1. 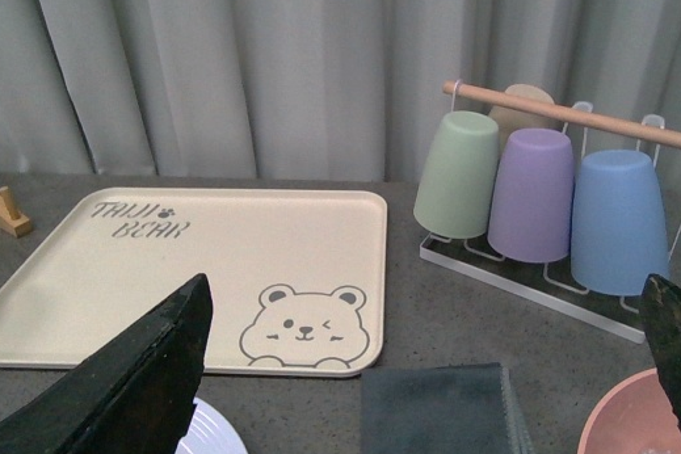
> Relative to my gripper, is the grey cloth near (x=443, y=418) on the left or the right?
For the grey cloth near (x=443, y=418), it's right.
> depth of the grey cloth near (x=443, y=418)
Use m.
Estimated at 0.389 meters.
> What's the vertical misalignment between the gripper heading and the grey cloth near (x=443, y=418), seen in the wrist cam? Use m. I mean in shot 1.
Offset is 0.286 meters down.
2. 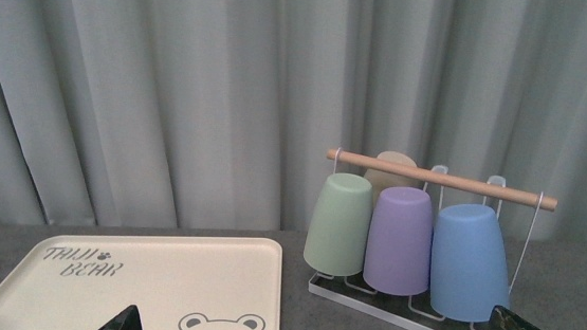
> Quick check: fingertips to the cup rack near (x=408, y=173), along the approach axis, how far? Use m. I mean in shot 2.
0.377 meters or so.
